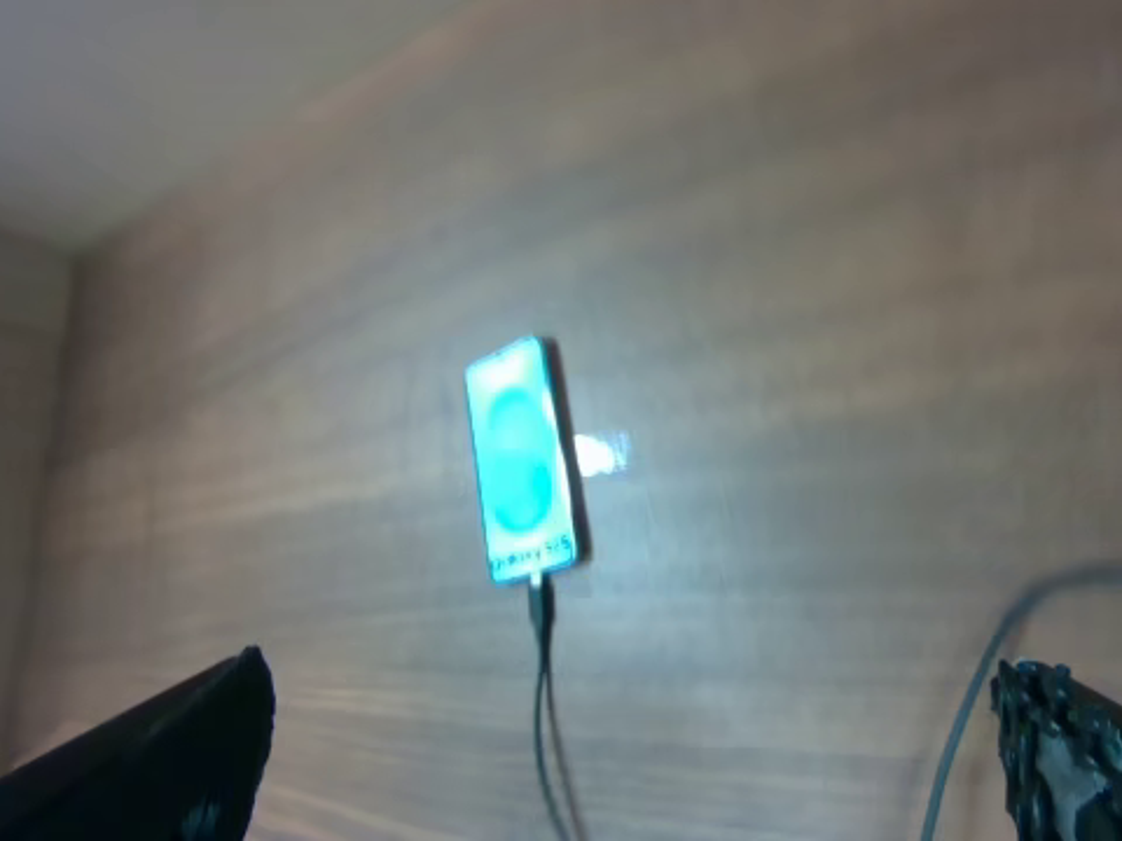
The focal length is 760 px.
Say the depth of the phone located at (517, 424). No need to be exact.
19 inches.

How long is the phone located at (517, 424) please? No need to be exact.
6 inches.

